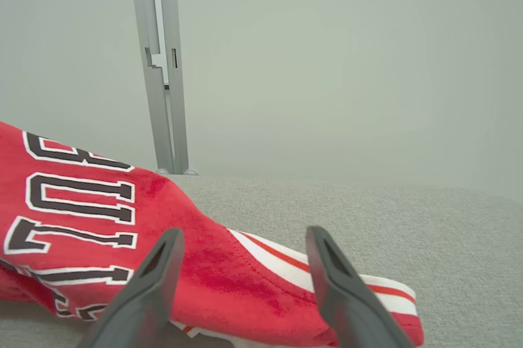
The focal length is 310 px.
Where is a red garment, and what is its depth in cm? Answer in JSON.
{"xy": [38, 227], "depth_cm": 16.4}
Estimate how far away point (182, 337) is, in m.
0.199
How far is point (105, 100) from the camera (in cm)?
67.1
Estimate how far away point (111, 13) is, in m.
0.581
